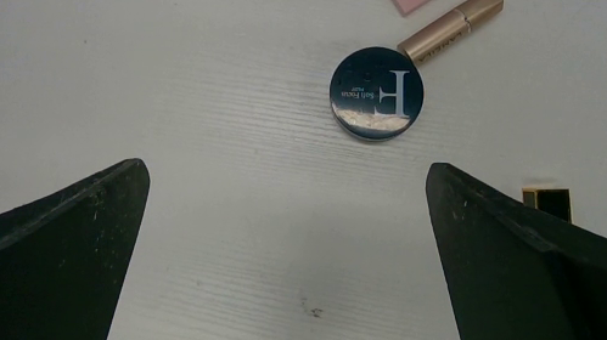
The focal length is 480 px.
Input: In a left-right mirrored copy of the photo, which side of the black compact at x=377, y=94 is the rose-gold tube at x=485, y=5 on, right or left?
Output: Left
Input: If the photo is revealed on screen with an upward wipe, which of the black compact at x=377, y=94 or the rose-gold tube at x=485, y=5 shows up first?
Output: The black compact
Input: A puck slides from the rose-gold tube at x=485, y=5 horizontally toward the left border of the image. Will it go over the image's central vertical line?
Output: Yes
